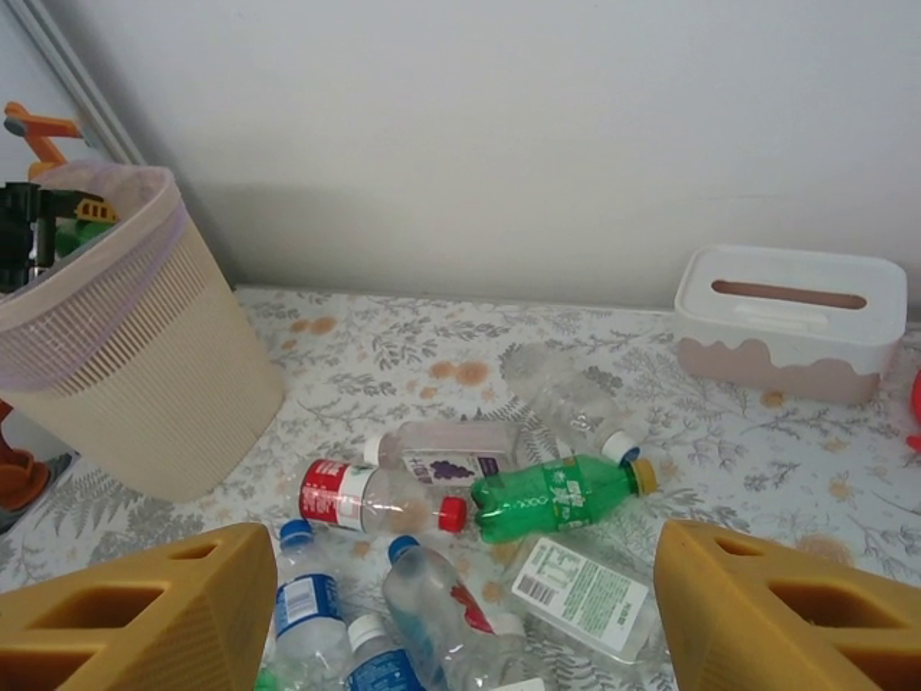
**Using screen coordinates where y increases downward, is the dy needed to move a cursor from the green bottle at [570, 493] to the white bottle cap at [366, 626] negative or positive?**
Positive

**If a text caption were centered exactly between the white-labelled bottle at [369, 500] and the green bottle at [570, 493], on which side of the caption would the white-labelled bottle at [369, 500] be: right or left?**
Left

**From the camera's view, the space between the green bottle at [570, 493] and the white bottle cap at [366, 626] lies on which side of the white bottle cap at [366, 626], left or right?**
Right

